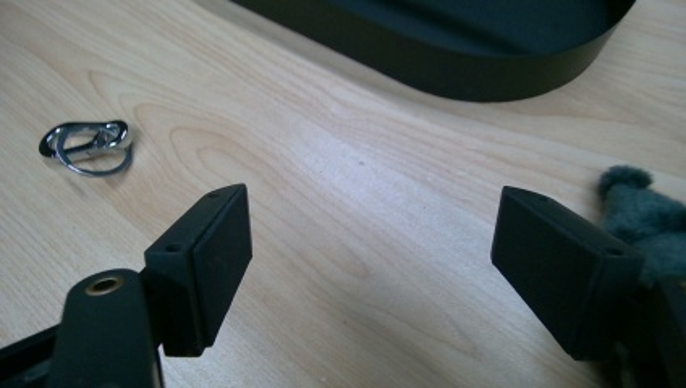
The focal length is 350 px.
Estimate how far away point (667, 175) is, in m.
0.15
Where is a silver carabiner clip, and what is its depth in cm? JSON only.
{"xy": [110, 141], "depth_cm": 17.0}
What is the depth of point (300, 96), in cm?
18.6
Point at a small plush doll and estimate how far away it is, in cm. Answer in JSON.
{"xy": [644, 215], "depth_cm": 12.6}
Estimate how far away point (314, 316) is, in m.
0.14
